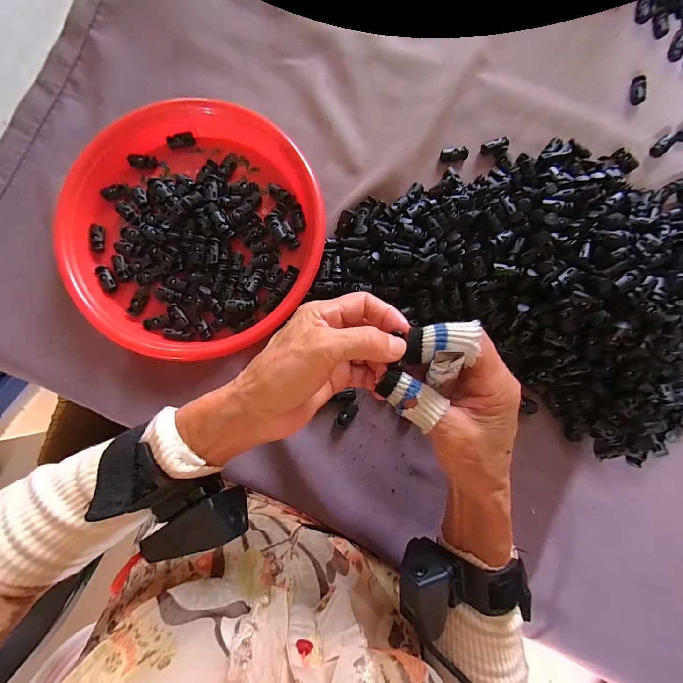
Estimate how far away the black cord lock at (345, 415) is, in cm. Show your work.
Opposite edges: (356, 402), (339, 428)
Actual span ≈ 3.0 cm
Span in the image = √((356 - 339)² + (428 - 402)²) = 31 px
Focal length ≈ 320 px
Depth = focal length × actual span / span in the image = 320 × 3.0 / 31 = 31.0 cm
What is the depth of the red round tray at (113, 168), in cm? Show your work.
Opposite edges: (53, 229), (325, 229)
Actual span ≈ 27.5 cm
Span in the image = 325 - 53 = 272 px
Depth = focal length × actual span / span in the image = 320 × 27.5 / 272 = 32.4 cm
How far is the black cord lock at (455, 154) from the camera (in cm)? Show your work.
Opposite edges: (439, 156), (468, 154)
Actual span ≈ 3.1 cm
Span in the image = √((468 - 439)² + (156 - 154)²) = 29 px
Depth = focal length × actual span / span in the image = 320 × 3.1 / 29 = 34.2 cm
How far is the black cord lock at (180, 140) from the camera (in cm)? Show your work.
Opposite edges: (166, 143), (195, 138)
Actual span ≈ 3.1 cm
Span in the image = √((195 - 166)² + (143 - 138)²) = 29 px
Depth = focal length × actual span / span in the image = 320 × 3.1 / 29 = 34.2 cm
